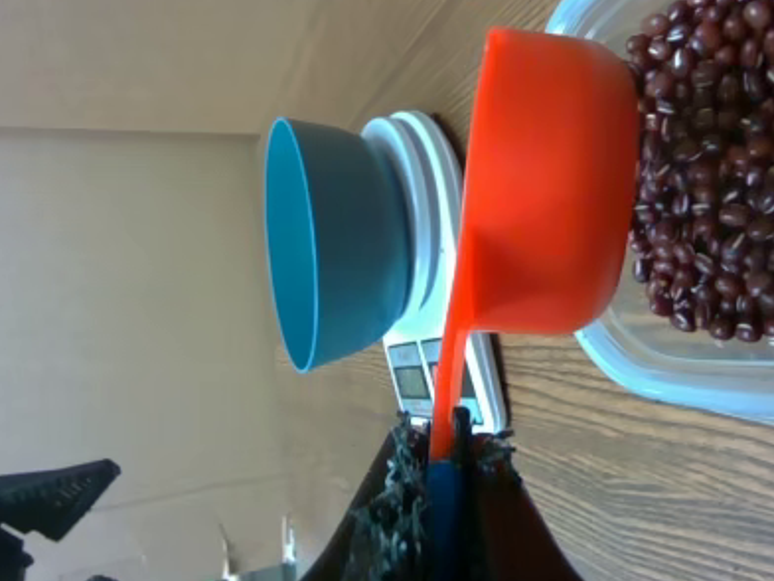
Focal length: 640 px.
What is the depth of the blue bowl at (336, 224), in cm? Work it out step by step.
True size ≈ 13.8 cm
Edges: (328, 127), (347, 355)
Size in the image = sqrt((347 - 328)^2 + (355 - 127)^2) = 229 px
Depth = focal length * true size / size in the image = 640 * 13.8 / 229 = 38.6 cm
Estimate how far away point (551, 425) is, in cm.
33.9
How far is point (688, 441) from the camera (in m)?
0.250
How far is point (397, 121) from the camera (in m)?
0.423
